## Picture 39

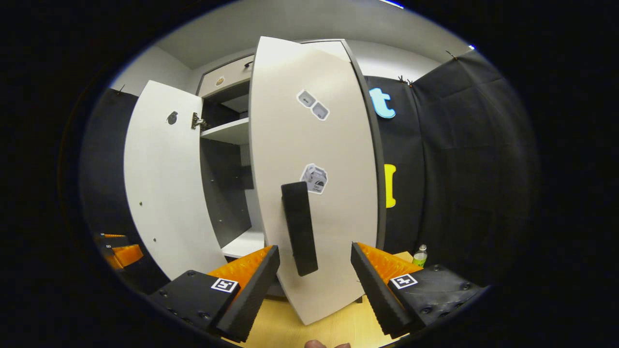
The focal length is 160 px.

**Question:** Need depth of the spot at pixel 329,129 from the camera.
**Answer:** 27.5 cm

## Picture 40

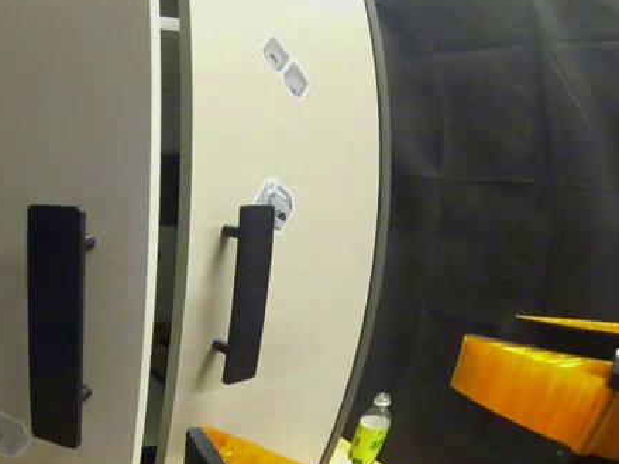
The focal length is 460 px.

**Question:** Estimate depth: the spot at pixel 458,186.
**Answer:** 107.4 cm

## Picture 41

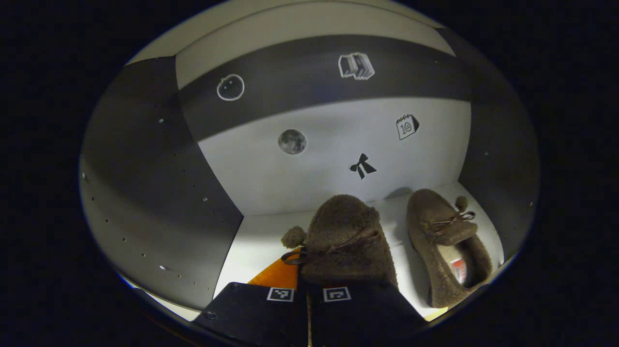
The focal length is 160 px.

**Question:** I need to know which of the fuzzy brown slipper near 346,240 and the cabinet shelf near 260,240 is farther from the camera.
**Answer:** the cabinet shelf

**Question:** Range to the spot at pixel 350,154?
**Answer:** 21.9 cm

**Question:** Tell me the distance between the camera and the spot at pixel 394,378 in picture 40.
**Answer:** 111.5 cm

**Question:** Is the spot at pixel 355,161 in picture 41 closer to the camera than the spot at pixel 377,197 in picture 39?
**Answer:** yes

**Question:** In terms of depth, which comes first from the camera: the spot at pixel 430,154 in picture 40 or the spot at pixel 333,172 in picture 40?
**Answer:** the spot at pixel 333,172 in picture 40

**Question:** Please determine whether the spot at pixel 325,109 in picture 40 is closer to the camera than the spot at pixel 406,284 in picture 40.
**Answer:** yes

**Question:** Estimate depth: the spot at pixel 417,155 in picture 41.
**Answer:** 21.1 cm

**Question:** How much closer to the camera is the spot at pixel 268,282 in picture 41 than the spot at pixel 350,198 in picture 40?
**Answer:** 32.3 cm

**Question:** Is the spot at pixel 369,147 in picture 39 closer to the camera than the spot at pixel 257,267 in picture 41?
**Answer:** no

